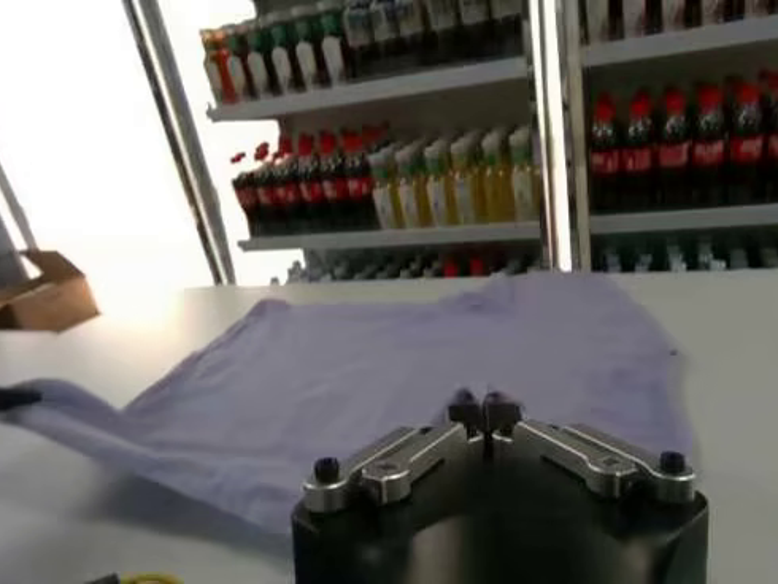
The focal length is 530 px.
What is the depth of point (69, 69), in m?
2.22
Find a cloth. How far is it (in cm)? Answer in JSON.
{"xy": [316, 376], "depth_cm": 57.3}
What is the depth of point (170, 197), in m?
2.36
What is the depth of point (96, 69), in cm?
219.0
